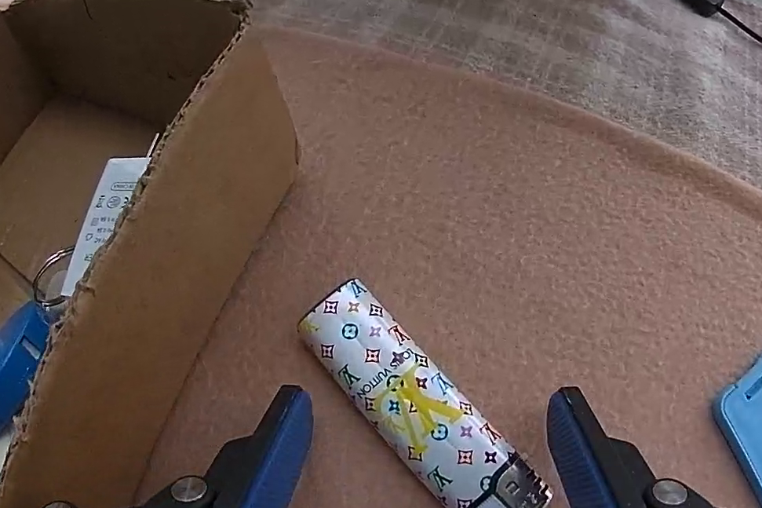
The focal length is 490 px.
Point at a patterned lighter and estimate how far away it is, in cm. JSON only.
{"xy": [475, 473], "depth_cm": 11.3}
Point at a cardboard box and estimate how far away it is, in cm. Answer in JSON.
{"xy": [61, 84], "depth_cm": 16.8}
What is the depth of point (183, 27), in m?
0.114
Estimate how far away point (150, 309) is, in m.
0.097
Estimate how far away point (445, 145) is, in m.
0.162
